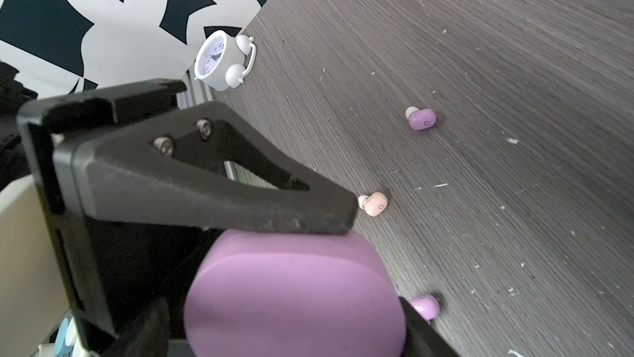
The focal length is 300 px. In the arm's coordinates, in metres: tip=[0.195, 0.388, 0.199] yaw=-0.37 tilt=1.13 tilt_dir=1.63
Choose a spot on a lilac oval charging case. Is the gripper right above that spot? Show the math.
Lilac oval charging case: pixel (293, 311)
Where the gripper would land: (275, 312)
Offset right in the image ≈ 0.016 m
Offset up in the image ≈ 0.000 m
Image right, in the arm's axes = (cos(yaw), sin(yaw)) = (cos(-0.37), sin(-0.37)) = (0.932, -0.362)
Image up, in the arm's axes = (-sin(yaw), cos(yaw)) = (0.362, 0.932)
Move = offset right × image right + offset up × image up = 0.016 × (0.932, -0.362) + 0.000 × (0.362, 0.932) = (0.015, -0.006) m
New position = tip + move = (0.195, 0.388) + (0.015, -0.006) = (0.210, 0.382) m
Length of the move = √(0.015² + (-0.006)²) = 0.016 m
Lined up (within 0.02 m)? 0.016 < 0.02, so yes
